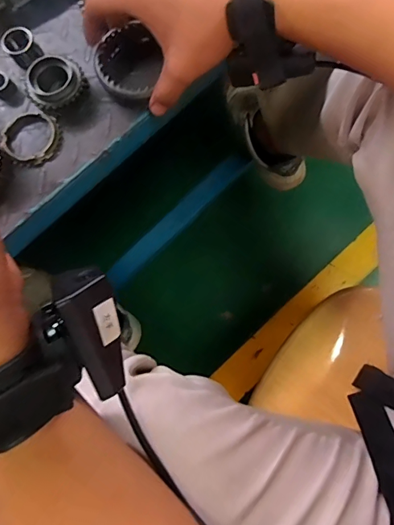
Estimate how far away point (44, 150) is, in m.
0.39
